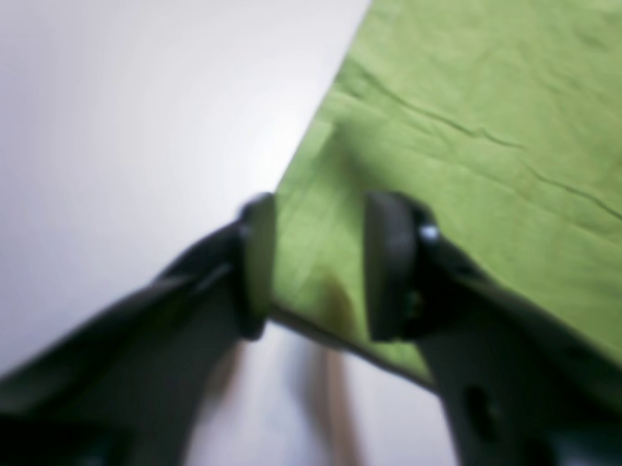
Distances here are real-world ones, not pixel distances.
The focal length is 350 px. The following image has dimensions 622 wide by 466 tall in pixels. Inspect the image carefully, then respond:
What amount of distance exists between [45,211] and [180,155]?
0.180 feet

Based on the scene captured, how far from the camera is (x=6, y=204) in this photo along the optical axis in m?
0.136

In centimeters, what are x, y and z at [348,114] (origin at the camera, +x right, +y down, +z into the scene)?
(1.8, -5.5, 16.4)

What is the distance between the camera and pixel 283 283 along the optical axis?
14.7cm

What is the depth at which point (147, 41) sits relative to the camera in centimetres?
15.8

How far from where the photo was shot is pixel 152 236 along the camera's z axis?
14.4cm

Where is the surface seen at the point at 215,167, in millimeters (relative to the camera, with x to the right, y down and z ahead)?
(-41, -28, 154)

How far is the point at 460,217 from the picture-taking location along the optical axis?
16.5 centimetres

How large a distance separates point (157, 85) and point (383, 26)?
0.377 feet

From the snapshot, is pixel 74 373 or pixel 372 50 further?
pixel 372 50

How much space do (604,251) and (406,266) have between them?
16.2 centimetres

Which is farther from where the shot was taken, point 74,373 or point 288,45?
point 288,45

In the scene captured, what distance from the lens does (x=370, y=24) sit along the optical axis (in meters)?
0.179

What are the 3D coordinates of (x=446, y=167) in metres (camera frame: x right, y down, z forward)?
(0.066, -0.032, 0.169)

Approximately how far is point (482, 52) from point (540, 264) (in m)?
0.118

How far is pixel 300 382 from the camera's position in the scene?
139 mm

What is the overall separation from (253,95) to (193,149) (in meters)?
0.038

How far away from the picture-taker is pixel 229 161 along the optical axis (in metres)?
0.156

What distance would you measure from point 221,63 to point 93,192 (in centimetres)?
7.9

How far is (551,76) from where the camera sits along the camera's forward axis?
0.197 m
